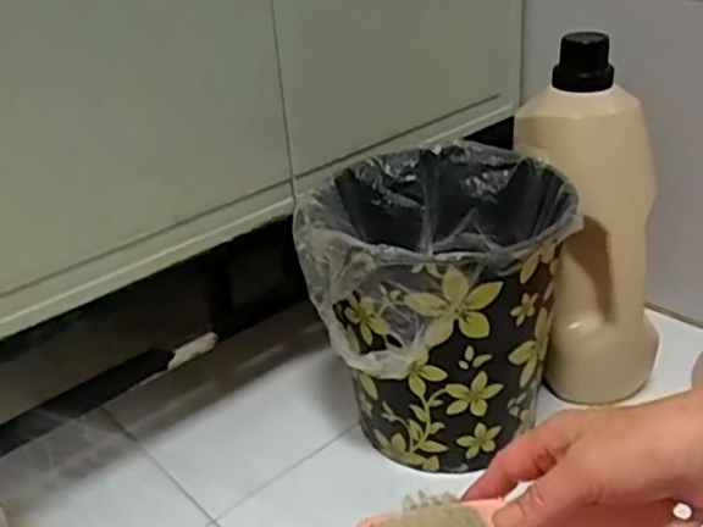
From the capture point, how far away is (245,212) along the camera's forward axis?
73.1 cm

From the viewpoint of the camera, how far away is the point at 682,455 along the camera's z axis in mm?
326

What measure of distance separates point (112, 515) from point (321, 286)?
309 mm

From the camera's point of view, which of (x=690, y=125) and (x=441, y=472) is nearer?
(x=441, y=472)

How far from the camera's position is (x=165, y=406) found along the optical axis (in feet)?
2.850

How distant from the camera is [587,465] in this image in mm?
338

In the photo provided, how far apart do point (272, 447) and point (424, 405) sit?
0.190 m

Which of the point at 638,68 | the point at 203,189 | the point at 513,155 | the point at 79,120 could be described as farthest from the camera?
the point at 638,68

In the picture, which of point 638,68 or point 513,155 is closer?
point 513,155

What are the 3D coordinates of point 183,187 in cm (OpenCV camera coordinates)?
(-15.1, -6.9, 67.7)

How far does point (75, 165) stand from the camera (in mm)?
618

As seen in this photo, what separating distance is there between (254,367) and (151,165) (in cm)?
37.1

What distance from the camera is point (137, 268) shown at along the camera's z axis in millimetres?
664

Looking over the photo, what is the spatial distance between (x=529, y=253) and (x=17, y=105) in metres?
0.420

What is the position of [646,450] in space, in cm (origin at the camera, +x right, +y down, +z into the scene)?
(13.0, 8.3, 33.2)

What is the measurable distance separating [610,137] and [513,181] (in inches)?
3.96

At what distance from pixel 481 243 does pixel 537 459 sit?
43.4 centimetres

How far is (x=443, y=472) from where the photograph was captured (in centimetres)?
74.7

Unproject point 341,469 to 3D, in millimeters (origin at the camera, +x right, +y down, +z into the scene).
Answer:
(-10, 206, 753)

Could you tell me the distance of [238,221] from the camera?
2.386 feet

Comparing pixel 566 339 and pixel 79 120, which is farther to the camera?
pixel 566 339

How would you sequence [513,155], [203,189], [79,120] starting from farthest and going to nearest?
1. [513,155]
2. [203,189]
3. [79,120]

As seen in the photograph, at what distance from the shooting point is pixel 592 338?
800 millimetres
